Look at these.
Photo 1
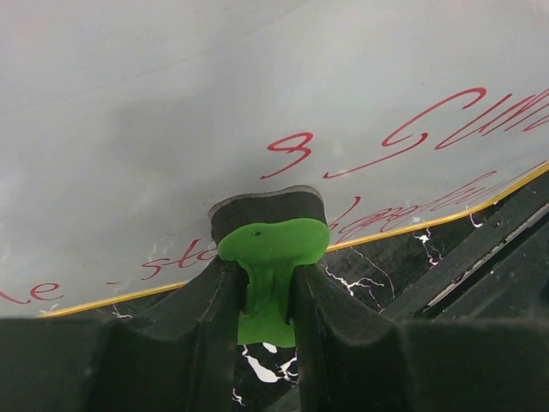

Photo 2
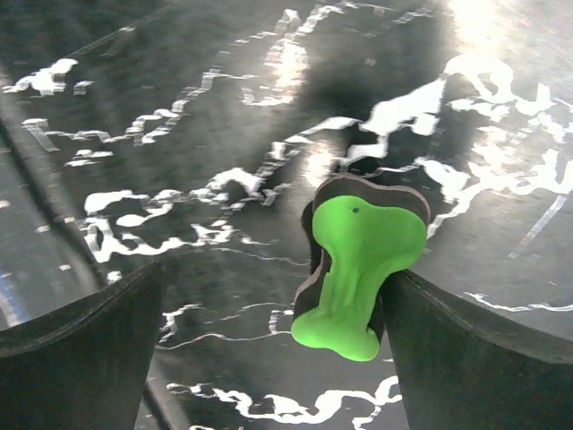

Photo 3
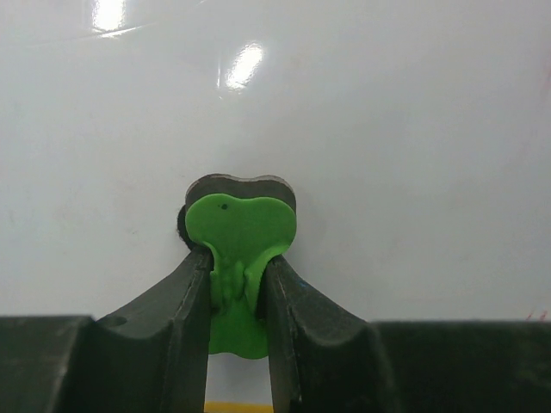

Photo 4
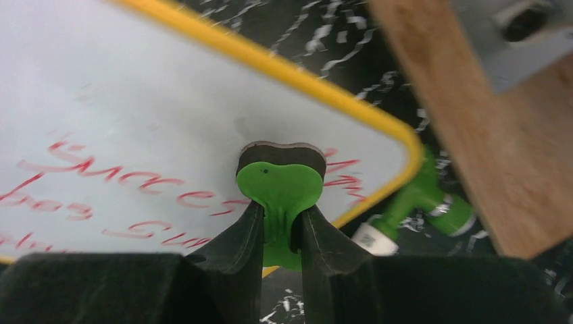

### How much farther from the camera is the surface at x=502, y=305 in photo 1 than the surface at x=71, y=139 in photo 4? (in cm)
13.8

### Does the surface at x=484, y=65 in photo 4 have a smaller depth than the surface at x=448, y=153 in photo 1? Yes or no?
no

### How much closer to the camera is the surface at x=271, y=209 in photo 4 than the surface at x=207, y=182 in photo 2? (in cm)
5.3

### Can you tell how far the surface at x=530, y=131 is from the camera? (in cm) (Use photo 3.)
17.5

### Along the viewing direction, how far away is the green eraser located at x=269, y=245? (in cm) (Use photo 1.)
11.9

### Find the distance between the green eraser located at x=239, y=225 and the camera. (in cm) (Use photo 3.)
12.0

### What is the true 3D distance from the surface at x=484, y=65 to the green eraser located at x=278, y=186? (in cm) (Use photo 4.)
26.3

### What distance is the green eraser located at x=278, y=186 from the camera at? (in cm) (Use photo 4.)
12.3

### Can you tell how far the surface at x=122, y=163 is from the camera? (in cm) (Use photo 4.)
13.5

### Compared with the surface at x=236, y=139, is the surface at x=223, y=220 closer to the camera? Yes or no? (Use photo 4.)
no

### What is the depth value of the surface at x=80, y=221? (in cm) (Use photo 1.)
11.4

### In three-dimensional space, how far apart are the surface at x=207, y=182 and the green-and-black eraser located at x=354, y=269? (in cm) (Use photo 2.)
8.7

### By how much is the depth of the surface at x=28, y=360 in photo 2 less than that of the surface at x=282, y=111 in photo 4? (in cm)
4.4

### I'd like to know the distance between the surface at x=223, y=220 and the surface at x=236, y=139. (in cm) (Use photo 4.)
6.9

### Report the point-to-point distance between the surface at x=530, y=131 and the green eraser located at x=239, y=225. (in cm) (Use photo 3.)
14.3

